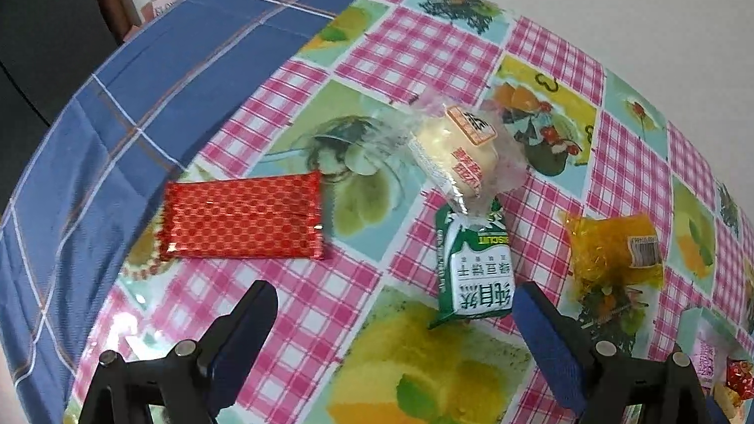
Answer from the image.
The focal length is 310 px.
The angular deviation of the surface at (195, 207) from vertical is 88 deg.
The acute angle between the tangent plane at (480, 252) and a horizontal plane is 4 deg.
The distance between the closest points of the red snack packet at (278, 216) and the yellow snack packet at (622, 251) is 166 mm.
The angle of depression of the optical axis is 68 deg.
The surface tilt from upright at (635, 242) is 88 deg.
